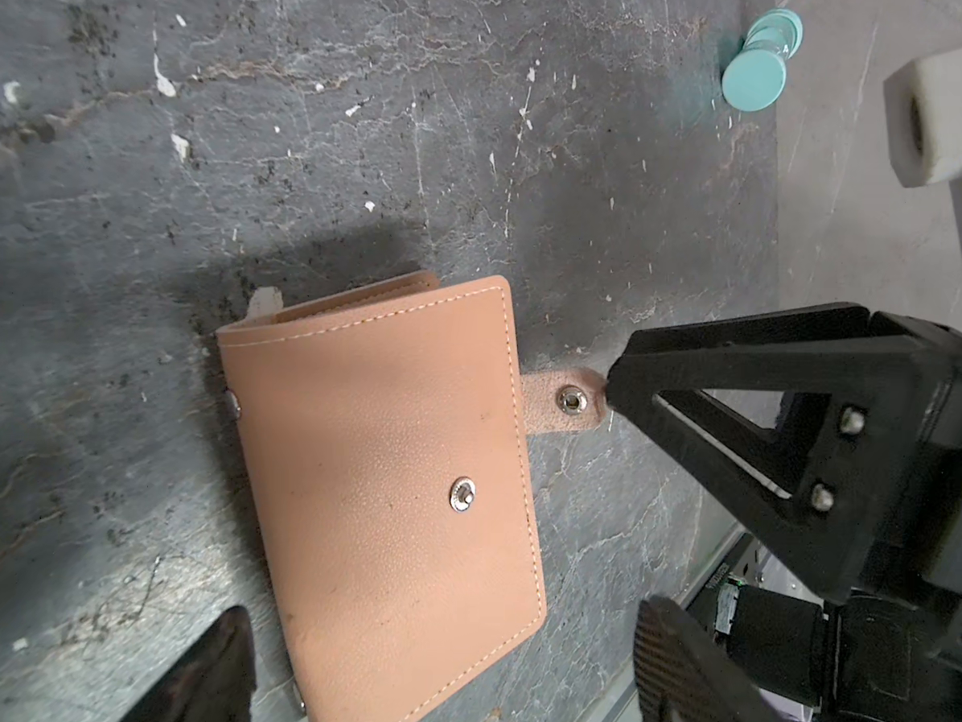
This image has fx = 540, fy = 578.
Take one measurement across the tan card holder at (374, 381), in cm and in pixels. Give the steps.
Real size ~ 7.5 cm
Opposite edges: (264, 546), (530, 487)
Size in pixels = sqrt((530 - 264)**2 + (546 - 487)**2) = 272 px
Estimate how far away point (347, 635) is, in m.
0.131
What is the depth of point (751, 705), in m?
0.069
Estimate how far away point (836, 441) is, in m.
0.145
